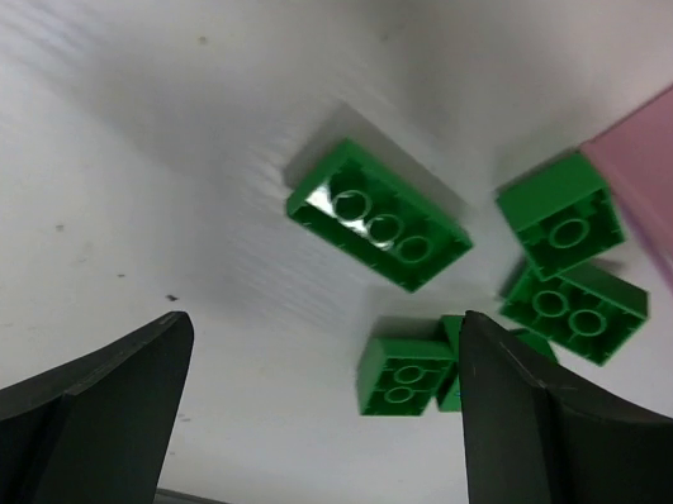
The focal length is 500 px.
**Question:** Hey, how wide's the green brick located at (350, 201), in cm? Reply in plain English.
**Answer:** roughly 3.2 cm

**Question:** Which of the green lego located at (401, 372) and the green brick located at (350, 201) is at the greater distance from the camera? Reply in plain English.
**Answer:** The green lego is the more distant one.

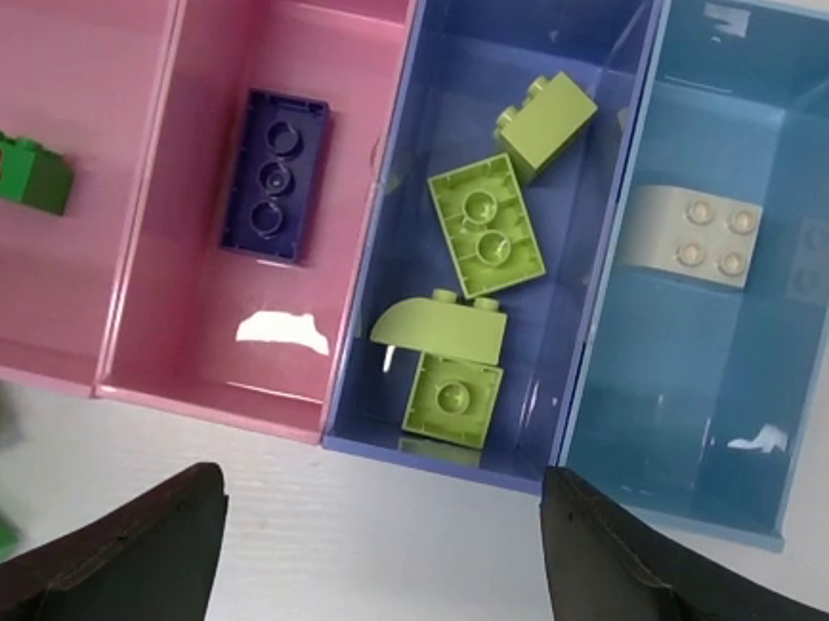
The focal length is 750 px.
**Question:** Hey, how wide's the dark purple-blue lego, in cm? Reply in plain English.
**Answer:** roughly 3.2 cm

